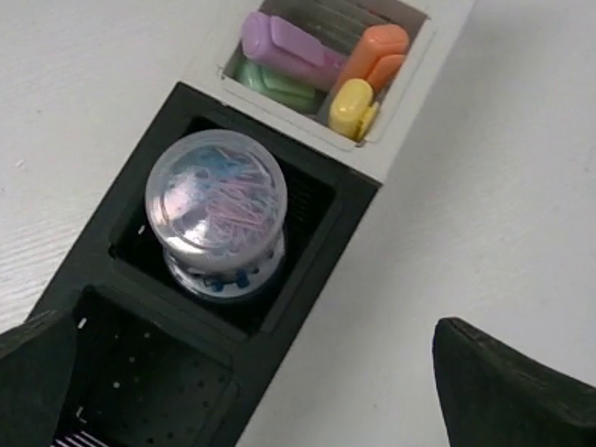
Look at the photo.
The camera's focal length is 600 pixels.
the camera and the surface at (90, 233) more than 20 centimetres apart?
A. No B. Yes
B. Yes
